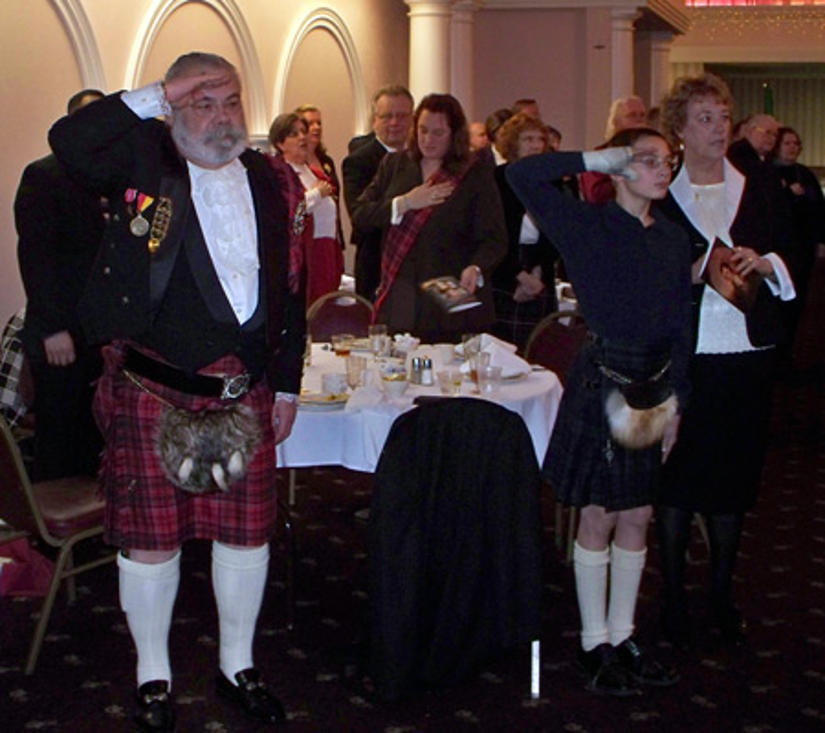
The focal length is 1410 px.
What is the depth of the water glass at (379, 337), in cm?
481.2
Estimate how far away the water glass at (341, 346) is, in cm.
497.7
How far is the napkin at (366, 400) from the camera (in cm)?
423.0
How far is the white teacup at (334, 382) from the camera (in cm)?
430.5
